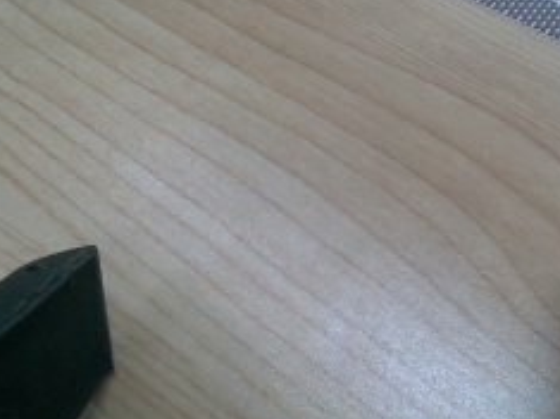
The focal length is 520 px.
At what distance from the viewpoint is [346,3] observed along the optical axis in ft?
0.459

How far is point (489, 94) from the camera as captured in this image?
0.401 ft

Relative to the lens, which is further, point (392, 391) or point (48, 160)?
point (48, 160)

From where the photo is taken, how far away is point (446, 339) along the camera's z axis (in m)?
0.095

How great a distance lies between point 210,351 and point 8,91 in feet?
0.275

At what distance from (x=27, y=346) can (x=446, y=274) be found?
2.91 inches

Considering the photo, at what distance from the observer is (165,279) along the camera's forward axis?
105 millimetres

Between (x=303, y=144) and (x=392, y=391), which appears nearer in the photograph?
(x=392, y=391)

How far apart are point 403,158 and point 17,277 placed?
7.9cm

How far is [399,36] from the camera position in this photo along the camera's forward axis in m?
0.133

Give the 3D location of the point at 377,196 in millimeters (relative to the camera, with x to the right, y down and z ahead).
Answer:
(21, -3, 111)

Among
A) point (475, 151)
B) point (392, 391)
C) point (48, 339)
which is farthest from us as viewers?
point (475, 151)

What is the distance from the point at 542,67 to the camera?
12.5cm

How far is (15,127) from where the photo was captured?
0.126 metres

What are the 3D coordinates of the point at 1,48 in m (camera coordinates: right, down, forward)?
(-0.071, -0.041, 0.139)

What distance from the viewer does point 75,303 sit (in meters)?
0.075

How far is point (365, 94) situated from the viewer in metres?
0.124

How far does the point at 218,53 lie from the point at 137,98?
0.076 ft

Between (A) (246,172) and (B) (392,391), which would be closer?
(B) (392,391)

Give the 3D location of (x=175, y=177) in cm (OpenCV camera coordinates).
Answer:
(-2.3, -0.7, 11.6)

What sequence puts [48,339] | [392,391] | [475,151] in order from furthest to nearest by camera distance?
[475,151], [392,391], [48,339]

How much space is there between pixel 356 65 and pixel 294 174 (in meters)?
0.035

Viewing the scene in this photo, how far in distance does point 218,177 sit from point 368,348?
4.9cm
